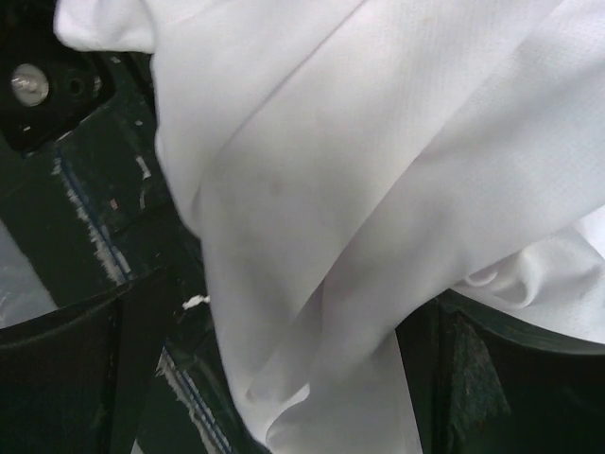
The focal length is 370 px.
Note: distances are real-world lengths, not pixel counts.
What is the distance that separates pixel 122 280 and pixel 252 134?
0.418ft

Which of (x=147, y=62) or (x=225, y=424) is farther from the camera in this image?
(x=225, y=424)

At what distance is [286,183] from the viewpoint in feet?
0.40

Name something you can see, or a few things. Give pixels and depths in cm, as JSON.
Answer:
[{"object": "white shirt", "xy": [378, 189], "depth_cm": 11.7}]

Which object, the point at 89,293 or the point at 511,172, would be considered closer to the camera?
the point at 511,172

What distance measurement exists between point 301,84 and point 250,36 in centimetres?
2.3

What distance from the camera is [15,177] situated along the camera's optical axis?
0.20m

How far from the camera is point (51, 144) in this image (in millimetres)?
194

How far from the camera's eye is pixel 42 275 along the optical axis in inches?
8.45

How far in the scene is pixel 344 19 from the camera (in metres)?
0.11

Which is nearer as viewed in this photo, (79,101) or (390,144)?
(390,144)

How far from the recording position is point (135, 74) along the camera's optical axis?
17.4 cm

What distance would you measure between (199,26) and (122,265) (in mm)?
131

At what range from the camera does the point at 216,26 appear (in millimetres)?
122

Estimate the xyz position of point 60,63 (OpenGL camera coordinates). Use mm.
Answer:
(-120, 82, -181)

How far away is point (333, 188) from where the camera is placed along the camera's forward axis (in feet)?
0.39

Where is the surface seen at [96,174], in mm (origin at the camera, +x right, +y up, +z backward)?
(-107, 29, -191)

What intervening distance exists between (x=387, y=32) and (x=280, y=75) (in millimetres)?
35
